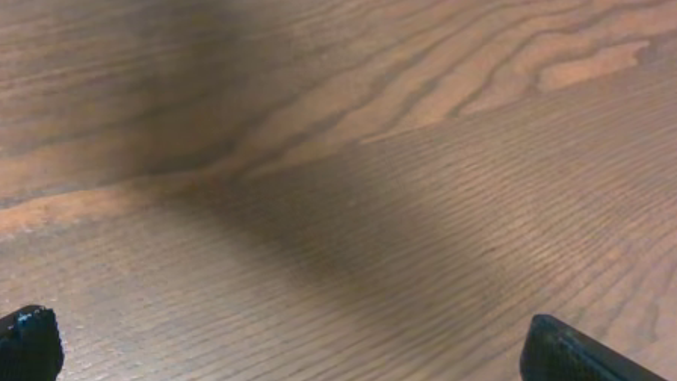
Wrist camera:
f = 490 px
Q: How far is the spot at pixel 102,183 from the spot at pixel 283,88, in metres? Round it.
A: roughly 0.12 m
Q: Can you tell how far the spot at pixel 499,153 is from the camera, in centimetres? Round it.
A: roughly 34 cm
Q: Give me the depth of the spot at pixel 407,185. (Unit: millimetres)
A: roughly 309 mm
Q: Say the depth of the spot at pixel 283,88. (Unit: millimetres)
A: roughly 294 mm
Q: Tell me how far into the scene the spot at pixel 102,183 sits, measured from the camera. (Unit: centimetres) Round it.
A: roughly 25 cm
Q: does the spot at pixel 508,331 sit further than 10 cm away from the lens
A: yes
